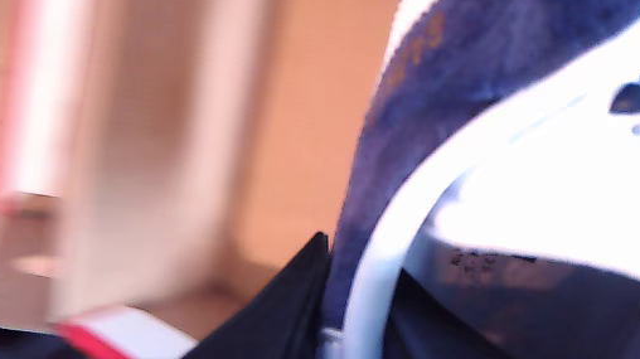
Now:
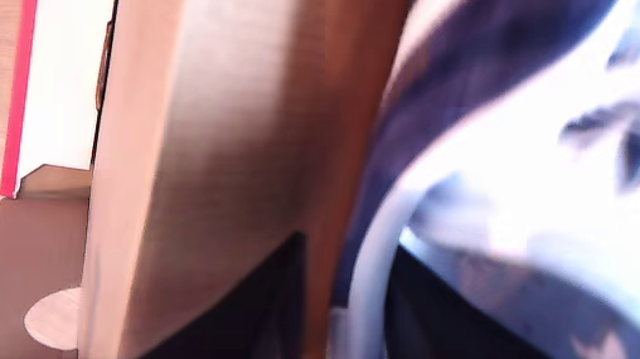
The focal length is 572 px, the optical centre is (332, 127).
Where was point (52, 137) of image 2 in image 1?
[23, 175]
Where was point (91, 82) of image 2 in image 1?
[53, 134]
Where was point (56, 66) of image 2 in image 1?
[30, 125]
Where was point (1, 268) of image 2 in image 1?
[2, 237]
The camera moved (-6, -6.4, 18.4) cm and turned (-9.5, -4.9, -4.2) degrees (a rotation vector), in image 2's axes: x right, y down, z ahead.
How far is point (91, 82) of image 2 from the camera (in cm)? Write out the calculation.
Same point in image 1: (53, 134)
Lens distortion: small
Without the rotation = (53, 134) rotated by (9.5, 4.9, 4.2) degrees = (111, 22)
Parallax in y = 22 − 82 = -60 px
Pixels from centre = 22 − 127 = -105 px
Depth = (focal length × move down − pixels from centre × move ahead) / parallax = (572 × (-6.4) − (-105) × 18.4) / (-60) = (-3660.8 − (-1932)) / (-60) = -1728.8 / (-60) = 28.8 cm
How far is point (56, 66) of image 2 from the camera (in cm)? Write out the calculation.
Same point in image 1: (30, 125)
Lens distortion: small
Without the rotation = (30, 125) rotated by (9.5, 4.9, 4.2) degrees = (90, 11)
Parallax in y = 11 − 66 = -55 px
Pixels from centre = 11 − 127 = -116 px
Depth = (focal length × move down − pixels from centre × move ahead) / parallax = (572 × (-6.4) − (-116) × 18.4) / (-55) = (-3660.8 − (-2134.4)) / (-55) = -1526.4 / (-55) = 27.8 cm
